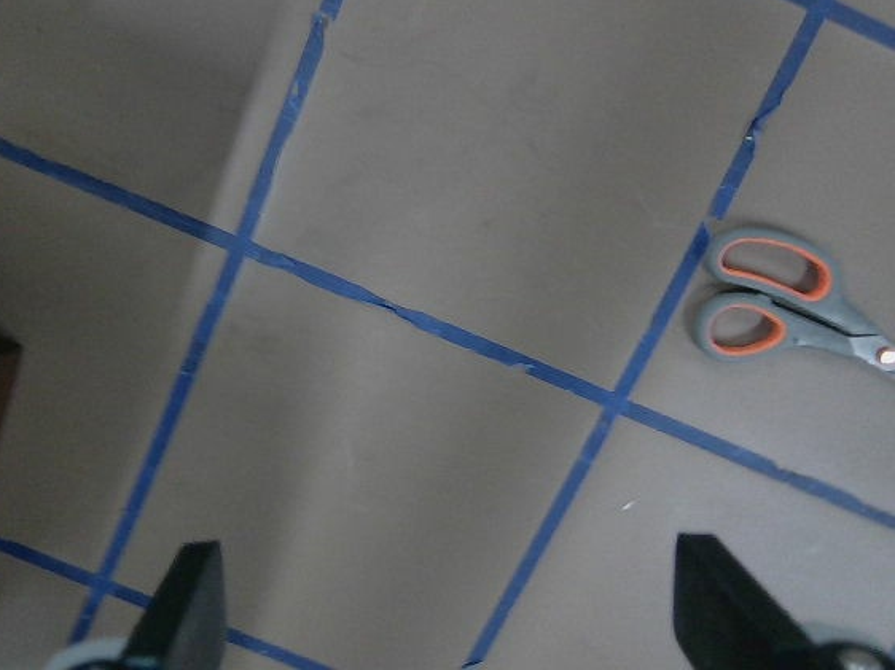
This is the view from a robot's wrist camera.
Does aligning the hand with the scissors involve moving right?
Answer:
yes
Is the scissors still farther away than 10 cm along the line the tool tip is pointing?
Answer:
yes
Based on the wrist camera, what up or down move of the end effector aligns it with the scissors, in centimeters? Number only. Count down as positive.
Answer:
-1.5
